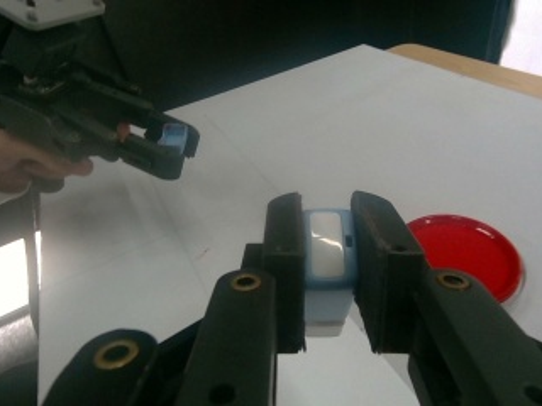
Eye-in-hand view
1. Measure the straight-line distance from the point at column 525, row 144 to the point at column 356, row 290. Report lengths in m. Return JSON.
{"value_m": 0.327}
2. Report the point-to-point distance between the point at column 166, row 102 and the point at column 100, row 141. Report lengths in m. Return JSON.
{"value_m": 1.050}
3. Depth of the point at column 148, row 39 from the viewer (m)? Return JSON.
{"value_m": 1.110}
